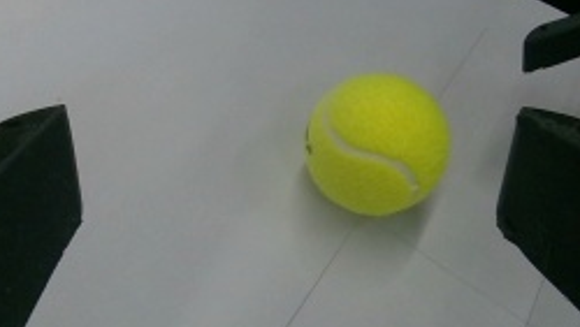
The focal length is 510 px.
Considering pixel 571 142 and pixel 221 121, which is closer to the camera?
pixel 571 142

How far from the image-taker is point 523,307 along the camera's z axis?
250mm

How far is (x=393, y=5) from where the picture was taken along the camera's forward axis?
0.361 m

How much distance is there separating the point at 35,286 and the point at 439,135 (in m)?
0.181

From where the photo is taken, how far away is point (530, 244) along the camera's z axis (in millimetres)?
93

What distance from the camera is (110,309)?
0.683 ft

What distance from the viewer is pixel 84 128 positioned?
0.837ft

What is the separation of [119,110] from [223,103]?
0.057 metres

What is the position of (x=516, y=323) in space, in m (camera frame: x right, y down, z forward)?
(0.107, 0.076, 0.244)

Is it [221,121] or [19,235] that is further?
[221,121]

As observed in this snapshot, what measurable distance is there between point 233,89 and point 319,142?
0.277 feet

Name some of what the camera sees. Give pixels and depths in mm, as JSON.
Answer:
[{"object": "ball", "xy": [377, 144], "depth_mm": 213}]

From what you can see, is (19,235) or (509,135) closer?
(19,235)

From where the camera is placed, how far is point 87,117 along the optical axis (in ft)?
0.850

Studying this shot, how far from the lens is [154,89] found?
278 millimetres

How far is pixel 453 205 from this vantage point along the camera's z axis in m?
0.276

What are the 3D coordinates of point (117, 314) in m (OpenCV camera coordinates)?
(-0.074, 0.064, 0.208)

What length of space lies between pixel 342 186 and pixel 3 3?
23.1 centimetres
